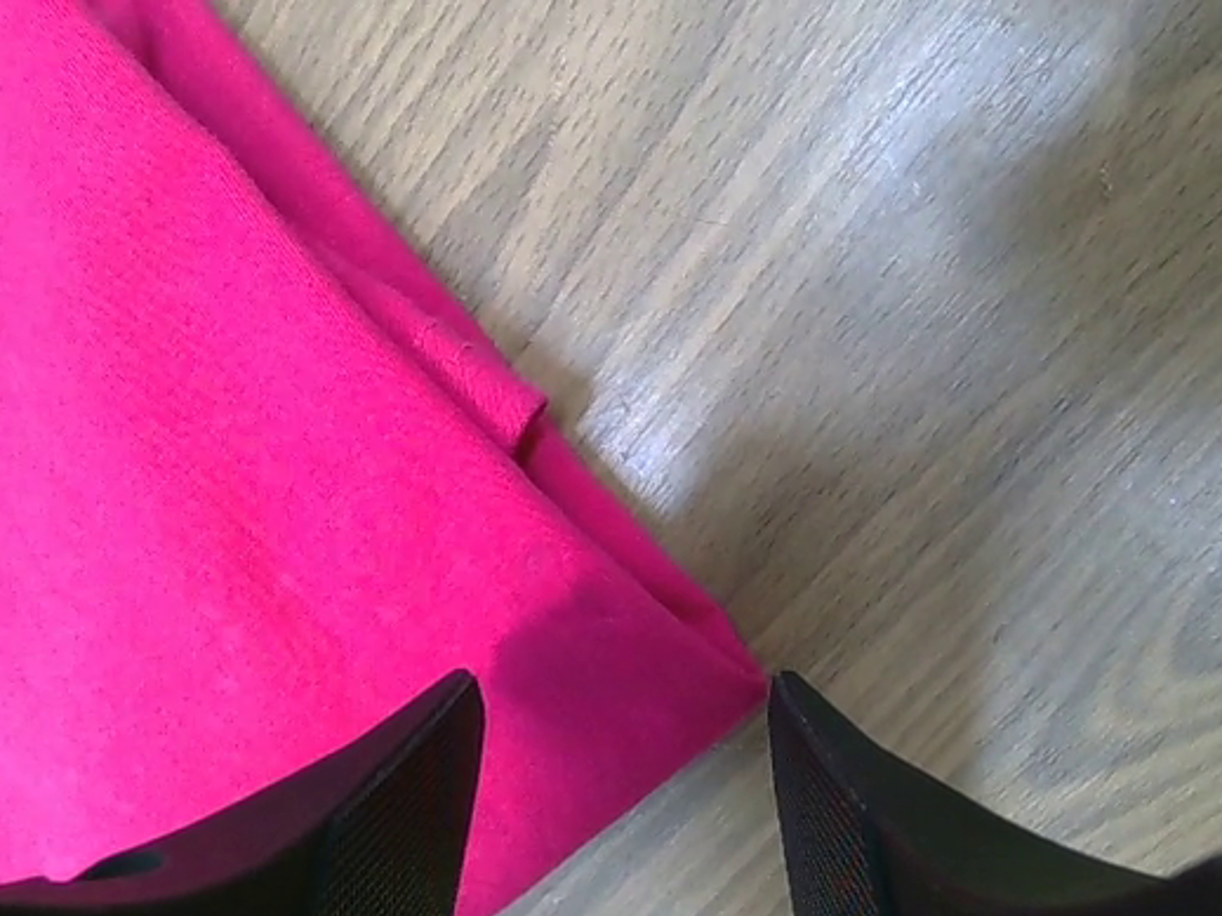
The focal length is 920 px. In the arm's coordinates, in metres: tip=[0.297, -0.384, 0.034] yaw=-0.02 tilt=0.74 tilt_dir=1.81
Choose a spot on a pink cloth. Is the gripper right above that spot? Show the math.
Pink cloth: pixel (231, 483)
Where the gripper would land: (637, 663)
Error right in the image ≈ -0.076 m
Error up in the image ≈ 0.030 m
Image right, in the arm's axes = (cos(yaw), sin(yaw)) = (cos(-0.02), sin(-0.02)) = (1.000, -0.020)
Image up, in the arm's axes = (-sin(yaw), cos(yaw)) = (0.020, 1.000)
Move = error right * image right + error up * image up = -0.076 * (1.000, -0.020) + 0.030 * (0.020, 1.000) = (-0.075, 0.032) m
Goal = tip + move = (0.297, -0.384) + (-0.075, 0.032) = (0.222, -0.352) m
Distance to move = sqrt((-0.075)^2 + 0.032^2) = 0.082 m
Lined up (within 0.02 m)? 0.082 >= 0.02, so no
